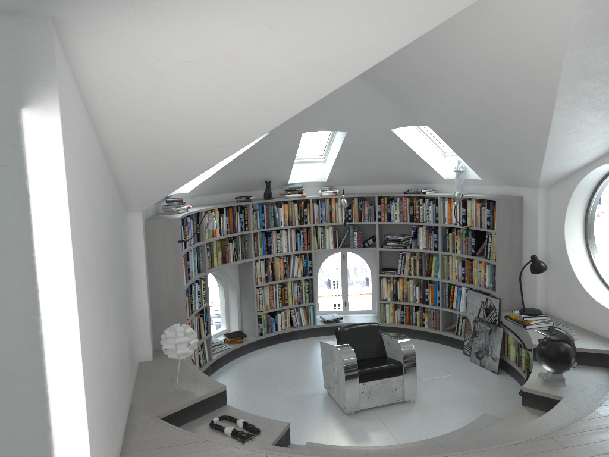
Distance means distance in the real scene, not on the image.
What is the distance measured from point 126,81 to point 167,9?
66cm

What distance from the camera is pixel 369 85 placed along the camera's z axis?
18.9 ft

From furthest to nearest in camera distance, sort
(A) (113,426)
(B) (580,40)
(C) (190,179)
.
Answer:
(C) (190,179), (A) (113,426), (B) (580,40)

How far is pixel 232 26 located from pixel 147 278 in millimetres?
3325

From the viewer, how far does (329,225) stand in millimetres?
7747

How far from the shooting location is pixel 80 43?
257 cm

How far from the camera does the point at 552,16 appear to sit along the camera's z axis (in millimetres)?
2966

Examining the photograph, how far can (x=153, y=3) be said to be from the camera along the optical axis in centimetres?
237

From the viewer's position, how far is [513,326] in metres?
6.01

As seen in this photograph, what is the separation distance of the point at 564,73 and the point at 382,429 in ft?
11.6

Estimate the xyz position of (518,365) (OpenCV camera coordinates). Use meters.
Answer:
(2.43, 1.72, 5.97)

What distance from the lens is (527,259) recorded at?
6280 millimetres

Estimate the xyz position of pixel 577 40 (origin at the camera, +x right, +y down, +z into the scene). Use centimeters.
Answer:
(161, -102, 311)

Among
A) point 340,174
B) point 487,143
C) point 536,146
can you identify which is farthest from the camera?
point 340,174

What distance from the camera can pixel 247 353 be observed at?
7149 millimetres

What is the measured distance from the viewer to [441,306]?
282 inches

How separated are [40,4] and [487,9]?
8.16ft

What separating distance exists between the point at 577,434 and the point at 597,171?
2910 mm

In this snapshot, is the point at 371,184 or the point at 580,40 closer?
the point at 580,40

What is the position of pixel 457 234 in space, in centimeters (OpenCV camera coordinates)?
(201, 29, 695)

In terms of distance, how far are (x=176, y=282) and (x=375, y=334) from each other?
2.27 m

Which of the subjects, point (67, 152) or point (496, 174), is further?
point (496, 174)

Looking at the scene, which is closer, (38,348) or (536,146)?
(38,348)
